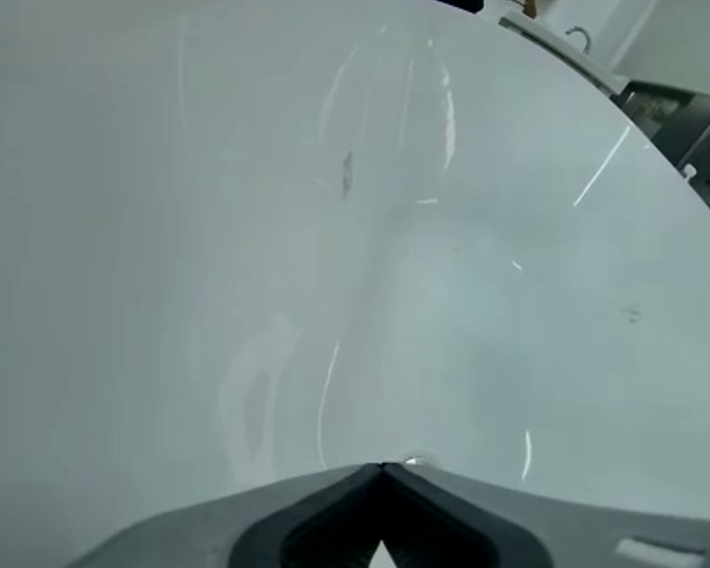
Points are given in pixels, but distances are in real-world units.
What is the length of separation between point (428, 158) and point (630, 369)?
61.5 cm

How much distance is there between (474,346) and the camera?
0.437 metres

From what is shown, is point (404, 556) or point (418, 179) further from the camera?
point (418, 179)

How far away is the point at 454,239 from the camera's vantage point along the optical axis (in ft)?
2.051

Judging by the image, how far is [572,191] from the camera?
1.667 ft

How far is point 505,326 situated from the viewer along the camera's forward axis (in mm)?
472

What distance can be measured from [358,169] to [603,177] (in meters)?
0.567

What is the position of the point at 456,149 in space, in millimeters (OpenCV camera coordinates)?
(251, -356, 640)

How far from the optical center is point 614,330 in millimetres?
318

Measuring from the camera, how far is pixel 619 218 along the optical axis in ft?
1.297

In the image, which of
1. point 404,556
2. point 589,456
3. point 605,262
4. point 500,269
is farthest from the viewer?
point 500,269

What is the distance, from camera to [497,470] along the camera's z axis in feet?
0.952

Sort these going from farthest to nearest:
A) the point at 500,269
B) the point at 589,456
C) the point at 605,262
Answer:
the point at 500,269, the point at 605,262, the point at 589,456

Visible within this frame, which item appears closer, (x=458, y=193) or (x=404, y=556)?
(x=404, y=556)

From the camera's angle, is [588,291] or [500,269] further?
[500,269]

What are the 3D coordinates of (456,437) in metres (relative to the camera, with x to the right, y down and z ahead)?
(0.149, 0.224, 0.327)

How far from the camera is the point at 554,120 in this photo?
54.4 centimetres

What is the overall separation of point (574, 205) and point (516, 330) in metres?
0.337

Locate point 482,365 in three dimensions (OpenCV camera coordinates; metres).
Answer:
(0.224, 0.138, 0.412)

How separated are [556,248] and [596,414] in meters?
0.380

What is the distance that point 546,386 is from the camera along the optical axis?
36.1 centimetres

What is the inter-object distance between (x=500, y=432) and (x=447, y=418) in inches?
3.65

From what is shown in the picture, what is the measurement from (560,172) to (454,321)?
47.9cm
